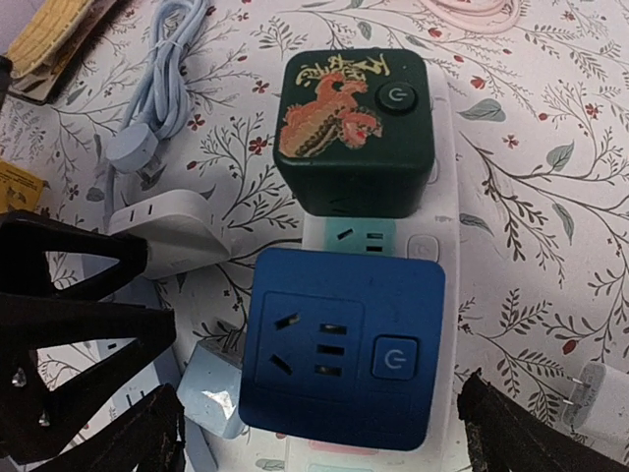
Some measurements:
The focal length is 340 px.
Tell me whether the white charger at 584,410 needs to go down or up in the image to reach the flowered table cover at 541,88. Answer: up
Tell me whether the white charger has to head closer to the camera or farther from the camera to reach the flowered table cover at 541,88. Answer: farther
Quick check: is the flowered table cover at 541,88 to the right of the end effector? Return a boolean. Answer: true
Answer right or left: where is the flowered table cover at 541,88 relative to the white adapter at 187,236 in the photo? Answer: right
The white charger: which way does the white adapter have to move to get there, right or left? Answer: right
